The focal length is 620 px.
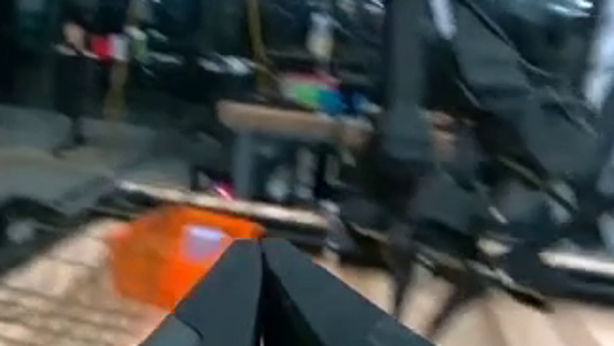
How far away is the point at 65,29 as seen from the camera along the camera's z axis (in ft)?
13.662

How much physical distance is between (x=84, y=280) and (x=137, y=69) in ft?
12.279

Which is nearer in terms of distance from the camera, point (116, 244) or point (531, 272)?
point (116, 244)

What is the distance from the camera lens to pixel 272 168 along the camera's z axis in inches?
100.93

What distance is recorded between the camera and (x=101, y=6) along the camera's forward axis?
13.441ft

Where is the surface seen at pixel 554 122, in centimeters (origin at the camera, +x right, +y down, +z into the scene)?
(19.8, -4.1, 53.7)

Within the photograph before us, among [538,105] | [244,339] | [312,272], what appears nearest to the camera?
[244,339]

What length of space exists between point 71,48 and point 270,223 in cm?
383.3

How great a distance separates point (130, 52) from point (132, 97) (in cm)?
31.6

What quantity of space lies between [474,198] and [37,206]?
0.471 meters

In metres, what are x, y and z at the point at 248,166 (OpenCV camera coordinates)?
(-0.227, -0.025, 2.315)

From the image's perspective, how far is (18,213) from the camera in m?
0.675

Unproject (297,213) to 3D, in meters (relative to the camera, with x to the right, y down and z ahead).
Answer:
(-0.017, 0.059, 0.905)

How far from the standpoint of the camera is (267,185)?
256.8cm

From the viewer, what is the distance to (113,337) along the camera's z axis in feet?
1.673

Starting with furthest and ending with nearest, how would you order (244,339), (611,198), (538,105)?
(611,198) > (538,105) > (244,339)

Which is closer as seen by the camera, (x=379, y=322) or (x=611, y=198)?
(x=379, y=322)

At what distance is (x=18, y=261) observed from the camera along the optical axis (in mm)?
613

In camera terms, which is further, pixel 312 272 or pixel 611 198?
pixel 611 198

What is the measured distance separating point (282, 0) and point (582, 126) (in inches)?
138.31

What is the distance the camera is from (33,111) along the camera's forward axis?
171.05 inches

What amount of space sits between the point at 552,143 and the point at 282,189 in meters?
2.090

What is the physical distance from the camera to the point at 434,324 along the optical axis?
0.613 meters
